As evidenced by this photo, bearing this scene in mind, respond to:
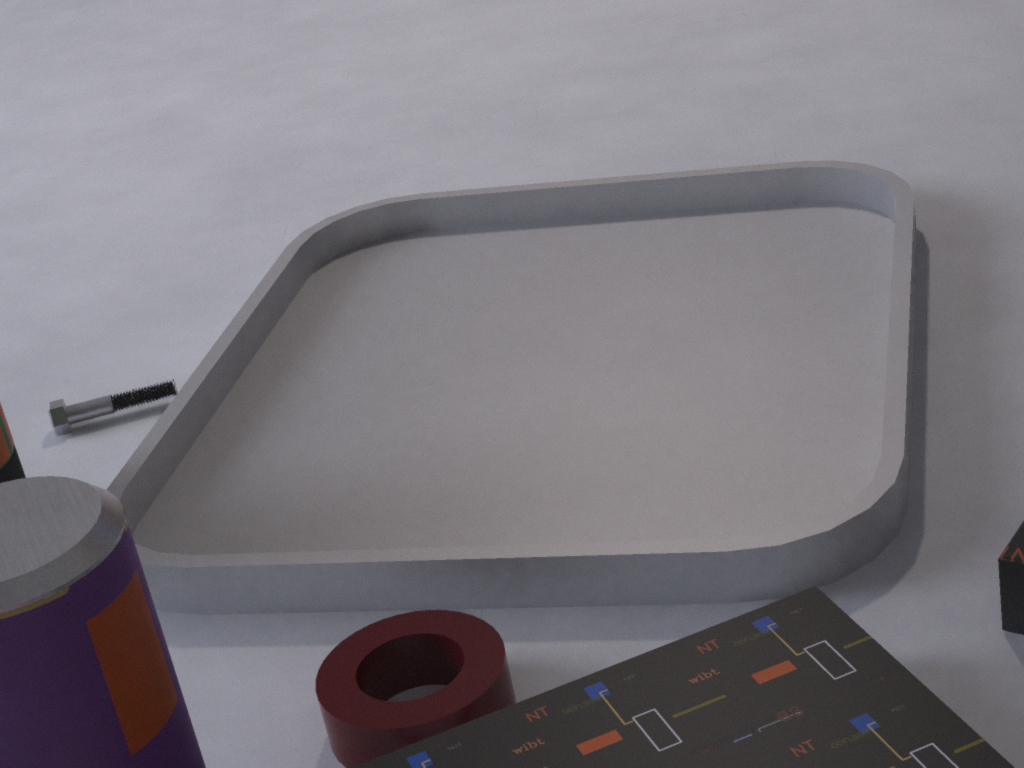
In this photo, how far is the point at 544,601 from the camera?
571 mm

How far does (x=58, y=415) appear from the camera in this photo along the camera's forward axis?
73.4cm

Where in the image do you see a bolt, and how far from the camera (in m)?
(105,405), 0.739 m

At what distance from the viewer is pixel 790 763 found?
450mm

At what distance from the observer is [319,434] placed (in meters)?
0.695

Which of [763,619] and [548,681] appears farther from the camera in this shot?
[548,681]

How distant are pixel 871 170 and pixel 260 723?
1.276 feet

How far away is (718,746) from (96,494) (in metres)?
0.169

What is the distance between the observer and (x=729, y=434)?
2.104ft

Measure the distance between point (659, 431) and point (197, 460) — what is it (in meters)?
0.178

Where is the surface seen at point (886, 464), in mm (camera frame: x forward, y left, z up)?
(575, -119, -25)

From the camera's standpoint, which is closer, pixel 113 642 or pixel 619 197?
pixel 113 642

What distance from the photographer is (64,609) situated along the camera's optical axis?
0.381 m

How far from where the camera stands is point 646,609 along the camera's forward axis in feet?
1.842

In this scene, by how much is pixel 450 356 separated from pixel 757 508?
0.599 ft

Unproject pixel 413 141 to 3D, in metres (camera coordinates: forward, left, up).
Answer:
(0.984, 0.053, 0.131)

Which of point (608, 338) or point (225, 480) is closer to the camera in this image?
point (225, 480)

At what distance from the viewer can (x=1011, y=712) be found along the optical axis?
1.607ft
